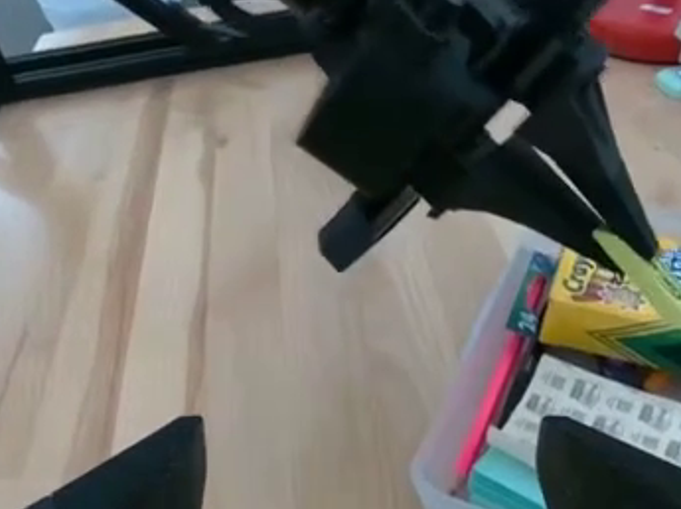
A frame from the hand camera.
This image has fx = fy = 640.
Along where the gripper points, the separation between its tips and the crayon box located at (603,320) is 182mm.
Distance from the claw tips to the small yellow eraser located at (672,298) is estimated at 193mm.
Laterally, the crayon box located at (603,320) lies away from the gripper tips by 125mm to the right.
